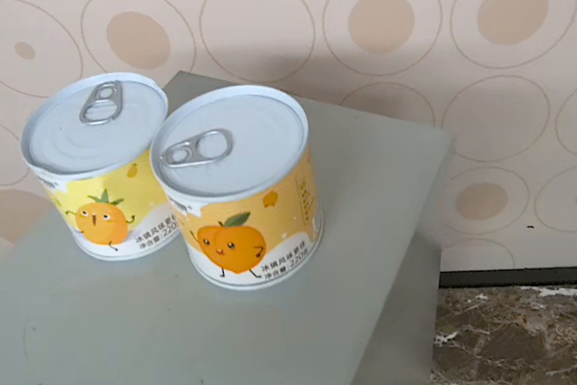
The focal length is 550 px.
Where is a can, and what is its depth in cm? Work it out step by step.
Location: (233, 153)
Edges: (209, 92), (285, 277)
Size in pixels = √((285 - 209)² + (277 - 92)²) = 200 px
True size ≈ 9.6 cm
Depth = focal length × true size / size in pixels = 550 × 9.6 / 200 = 26.4 cm
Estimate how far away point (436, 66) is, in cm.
51.7
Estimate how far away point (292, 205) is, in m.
0.254
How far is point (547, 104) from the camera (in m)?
0.540
